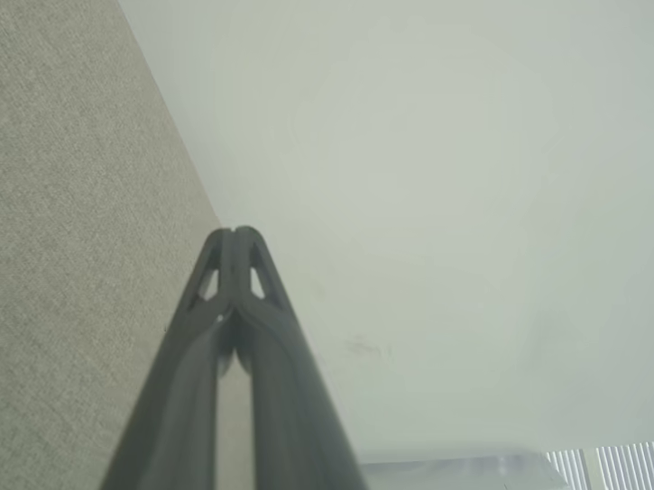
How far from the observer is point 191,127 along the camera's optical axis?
2.019ft

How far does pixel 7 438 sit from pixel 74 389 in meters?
0.040

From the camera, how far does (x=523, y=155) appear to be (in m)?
0.697

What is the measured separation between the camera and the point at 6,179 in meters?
0.178

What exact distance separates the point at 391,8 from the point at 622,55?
31.3cm

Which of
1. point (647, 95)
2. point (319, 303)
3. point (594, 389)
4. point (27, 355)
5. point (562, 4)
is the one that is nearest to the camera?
point (27, 355)

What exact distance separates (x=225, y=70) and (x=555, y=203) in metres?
0.554

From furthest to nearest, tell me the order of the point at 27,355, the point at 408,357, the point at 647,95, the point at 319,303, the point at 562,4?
the point at 408,357, the point at 319,303, the point at 647,95, the point at 562,4, the point at 27,355

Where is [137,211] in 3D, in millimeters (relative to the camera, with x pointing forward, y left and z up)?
(287, 129, 23)

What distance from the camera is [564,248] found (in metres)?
0.828

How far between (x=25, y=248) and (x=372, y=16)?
0.499 metres

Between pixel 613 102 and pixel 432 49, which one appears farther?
pixel 613 102

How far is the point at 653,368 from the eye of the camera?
108.1cm

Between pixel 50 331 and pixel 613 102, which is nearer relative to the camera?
pixel 50 331

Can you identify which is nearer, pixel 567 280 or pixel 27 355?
pixel 27 355

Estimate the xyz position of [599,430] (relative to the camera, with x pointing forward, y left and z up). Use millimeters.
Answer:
(1233, -665, -455)

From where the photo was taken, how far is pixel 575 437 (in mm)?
1253

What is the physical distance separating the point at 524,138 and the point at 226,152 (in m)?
0.433

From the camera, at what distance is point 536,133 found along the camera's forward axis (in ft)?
2.215

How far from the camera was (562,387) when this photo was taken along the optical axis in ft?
3.611

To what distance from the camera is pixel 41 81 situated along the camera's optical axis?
0.210 metres

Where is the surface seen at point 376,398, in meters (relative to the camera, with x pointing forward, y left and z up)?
(1.097, -0.110, -0.356)

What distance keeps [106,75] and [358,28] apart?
0.366m
